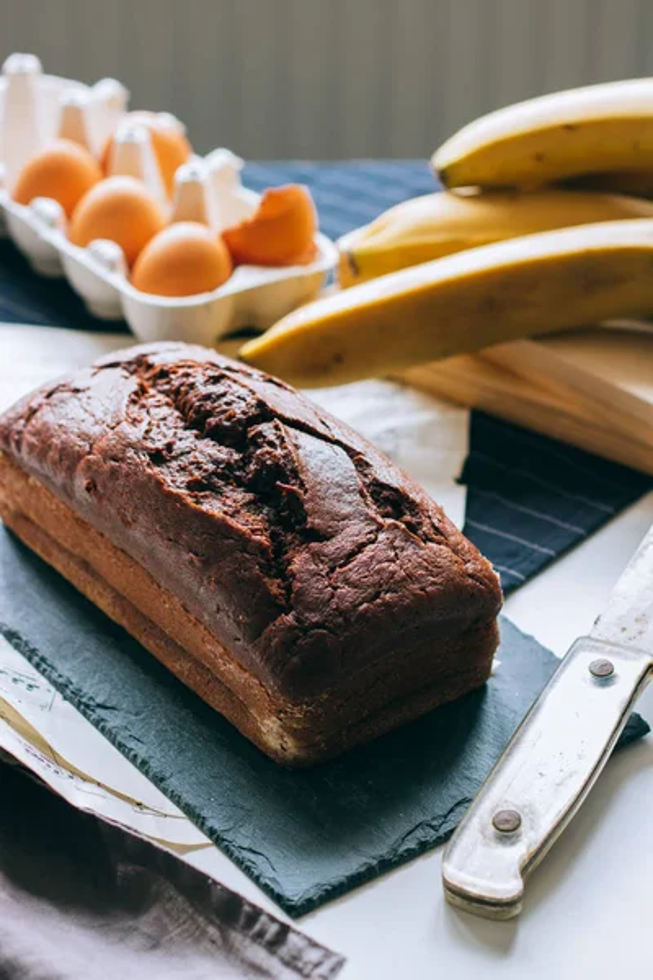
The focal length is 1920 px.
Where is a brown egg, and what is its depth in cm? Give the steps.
Location: (183, 262)
Endpoints: (133, 273), (227, 250)
Apparent size = sqrt((227 - 133)^2 + (273 - 250)^2) = 97 px
True size ≈ 4.5 cm
Distance from the camera = focal length * true size / apparent size = 1920 * 4.5 / 97 = 89.1 cm
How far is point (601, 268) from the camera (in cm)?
84.0
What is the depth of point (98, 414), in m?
0.744
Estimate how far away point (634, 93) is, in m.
0.893
